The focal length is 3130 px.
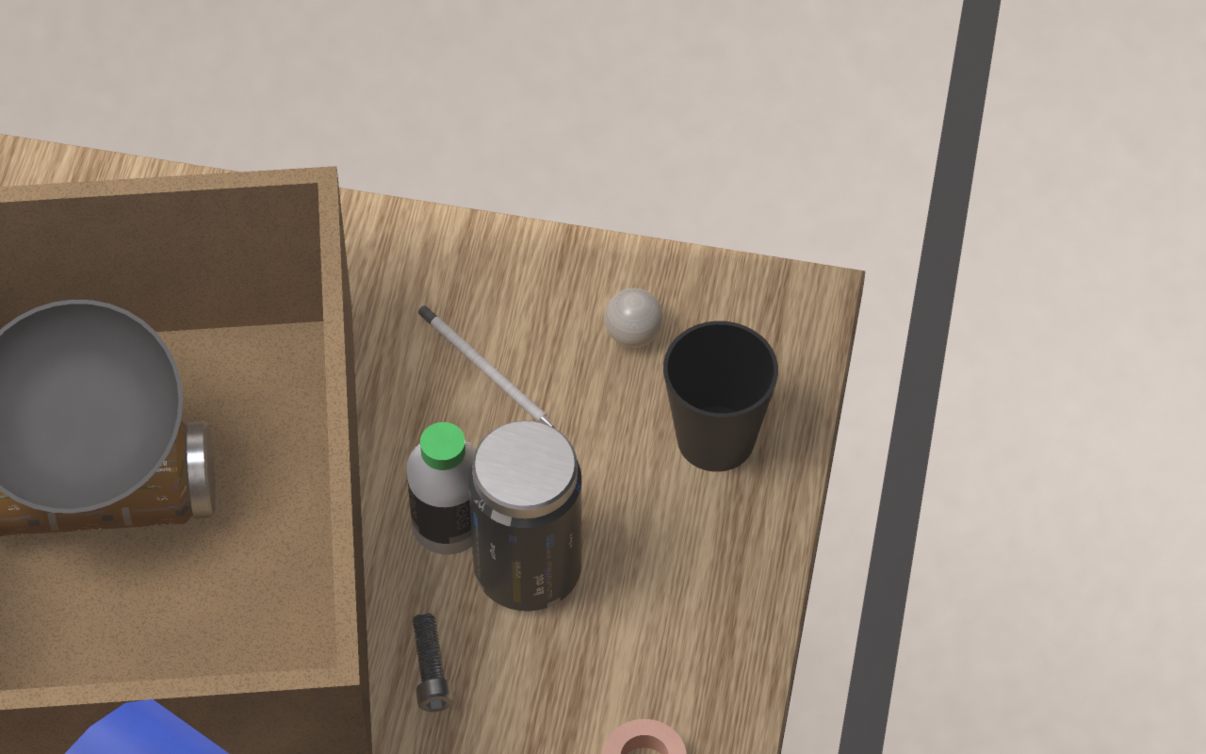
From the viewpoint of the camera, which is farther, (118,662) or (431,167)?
(431,167)

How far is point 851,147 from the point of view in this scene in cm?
347.1

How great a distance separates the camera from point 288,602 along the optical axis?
7.050 ft

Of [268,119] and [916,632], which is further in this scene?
[268,119]

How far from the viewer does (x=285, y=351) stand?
7.422 feet

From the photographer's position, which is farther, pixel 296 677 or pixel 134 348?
pixel 134 348

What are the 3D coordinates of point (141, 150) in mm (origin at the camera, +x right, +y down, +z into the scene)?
(-510, -250, 3462)

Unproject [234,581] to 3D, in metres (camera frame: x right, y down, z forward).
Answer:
(-0.254, 0.141, 2.158)

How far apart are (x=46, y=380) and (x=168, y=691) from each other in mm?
308

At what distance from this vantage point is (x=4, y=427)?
83.50 inches

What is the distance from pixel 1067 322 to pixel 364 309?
4.106 feet

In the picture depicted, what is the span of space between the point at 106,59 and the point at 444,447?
1.560 meters

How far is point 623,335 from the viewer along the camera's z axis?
2.242 meters

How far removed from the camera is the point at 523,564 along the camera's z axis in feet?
6.854

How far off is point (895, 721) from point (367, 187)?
85.0 centimetres

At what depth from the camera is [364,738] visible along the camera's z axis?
1.988 meters

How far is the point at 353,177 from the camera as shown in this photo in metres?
3.444
